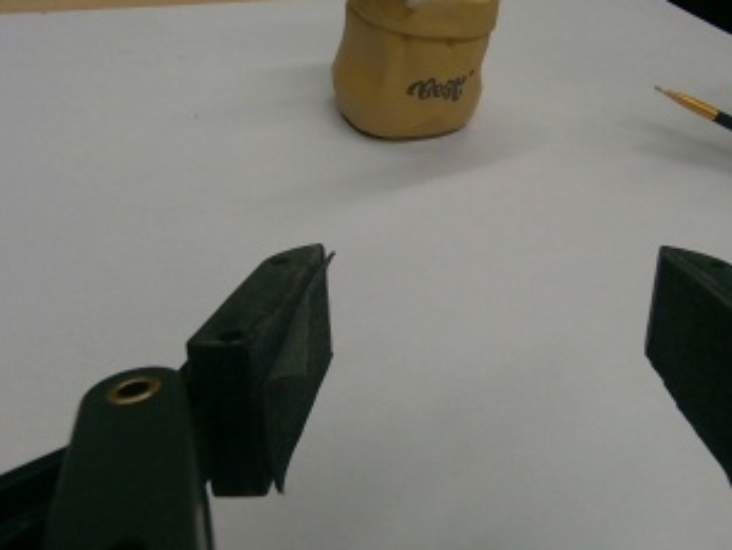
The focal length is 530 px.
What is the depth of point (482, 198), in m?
0.274
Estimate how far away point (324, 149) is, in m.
0.278
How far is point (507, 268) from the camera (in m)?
0.240
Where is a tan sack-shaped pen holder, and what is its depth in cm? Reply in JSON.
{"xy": [412, 49], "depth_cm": 25.8}
